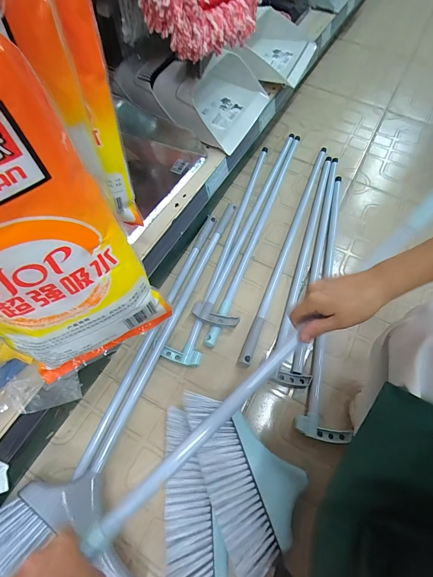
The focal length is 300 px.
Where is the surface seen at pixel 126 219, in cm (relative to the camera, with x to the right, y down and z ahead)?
(-14.3, -10.9, 47.0)

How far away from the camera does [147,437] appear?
1.811 feet

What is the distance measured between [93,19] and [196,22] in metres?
0.16

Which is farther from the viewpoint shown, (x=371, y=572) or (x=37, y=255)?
(x=371, y=572)

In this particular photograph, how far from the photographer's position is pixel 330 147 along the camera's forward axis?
2.970ft

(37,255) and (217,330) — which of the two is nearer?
(37,255)

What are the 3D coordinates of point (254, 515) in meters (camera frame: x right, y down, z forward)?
(0.059, 0.356, 0.465)

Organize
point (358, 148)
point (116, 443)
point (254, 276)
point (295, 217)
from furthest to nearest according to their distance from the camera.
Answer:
point (358, 148) → point (295, 217) → point (254, 276) → point (116, 443)

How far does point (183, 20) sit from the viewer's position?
403mm

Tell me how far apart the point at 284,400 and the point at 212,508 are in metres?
0.22

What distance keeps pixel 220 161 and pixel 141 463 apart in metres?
0.63

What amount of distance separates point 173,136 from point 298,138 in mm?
436

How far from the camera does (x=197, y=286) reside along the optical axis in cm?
69.2

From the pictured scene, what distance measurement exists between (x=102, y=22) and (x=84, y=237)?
2.149 ft

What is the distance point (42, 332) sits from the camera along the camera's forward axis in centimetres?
26.1

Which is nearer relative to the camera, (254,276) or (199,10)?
(199,10)

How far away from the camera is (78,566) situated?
237 mm

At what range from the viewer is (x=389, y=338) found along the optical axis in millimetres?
309

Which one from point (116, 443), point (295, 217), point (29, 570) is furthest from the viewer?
point (295, 217)

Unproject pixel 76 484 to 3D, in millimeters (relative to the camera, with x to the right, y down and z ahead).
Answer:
(-228, 318, 482)

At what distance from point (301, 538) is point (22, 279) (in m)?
0.56

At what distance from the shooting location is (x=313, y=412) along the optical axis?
1.892ft

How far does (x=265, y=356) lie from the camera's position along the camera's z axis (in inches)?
23.73
